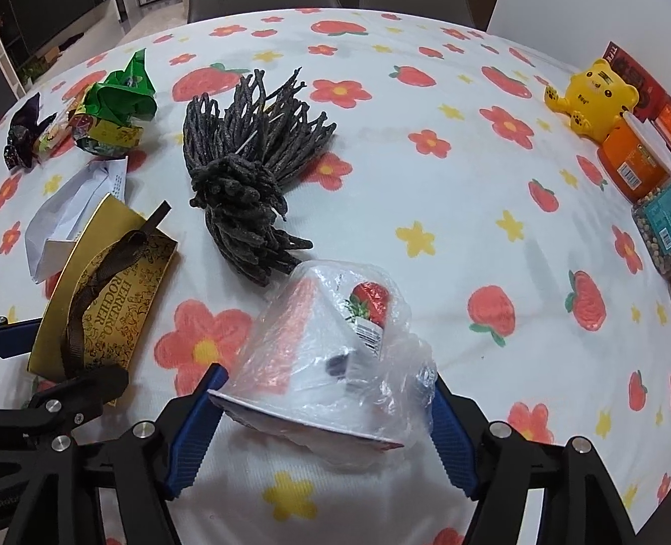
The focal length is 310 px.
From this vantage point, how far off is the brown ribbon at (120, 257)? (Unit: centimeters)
12.4 cm
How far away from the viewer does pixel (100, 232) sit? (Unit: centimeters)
11.9 cm
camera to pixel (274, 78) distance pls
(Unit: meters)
0.253 m
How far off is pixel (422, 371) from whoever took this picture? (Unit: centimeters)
9.9 cm
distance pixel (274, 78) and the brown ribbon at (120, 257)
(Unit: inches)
8.9 in
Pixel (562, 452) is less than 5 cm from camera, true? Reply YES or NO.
NO
